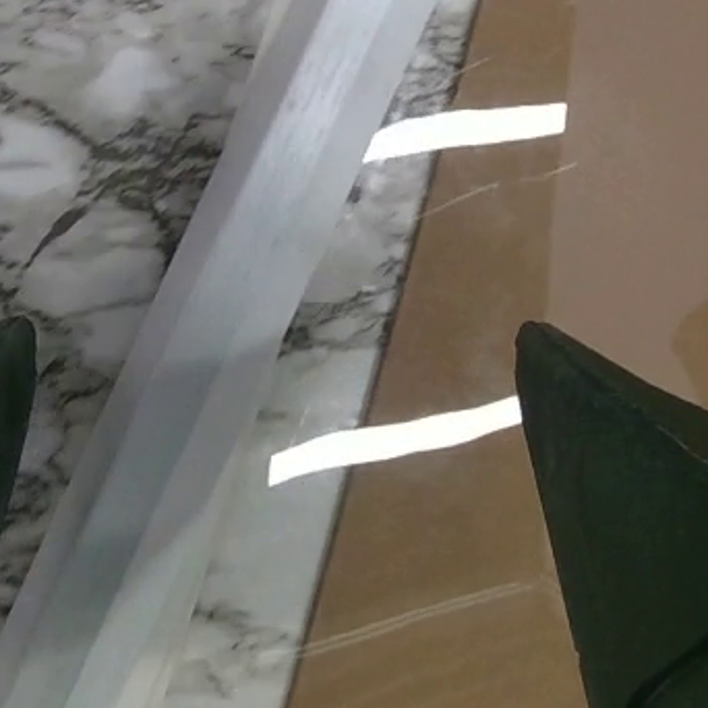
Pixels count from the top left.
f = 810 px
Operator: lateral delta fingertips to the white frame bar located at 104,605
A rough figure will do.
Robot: 0.04m left
